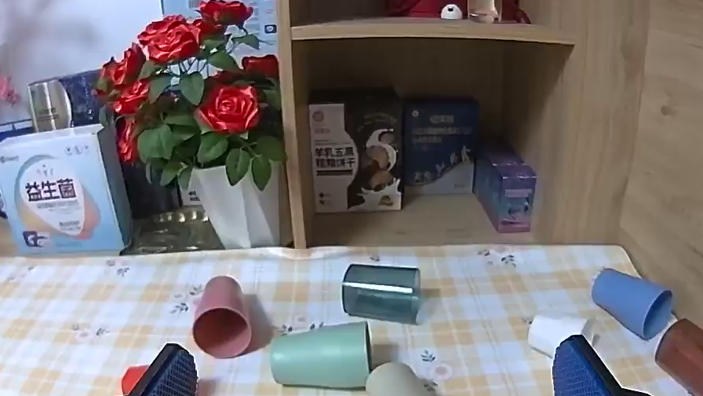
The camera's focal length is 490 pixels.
If the picture were mirrored vertically, on which side of the grey-blue translucent cup @ (376, 293) would the pink cup @ (223, 328) show up, right or left?
Answer:
left
Once the image is turned upside down by a half-turn rotation, is the grey-blue translucent cup @ (376, 293) on the left or right of the pink cup @ (223, 328)?
Answer:
left
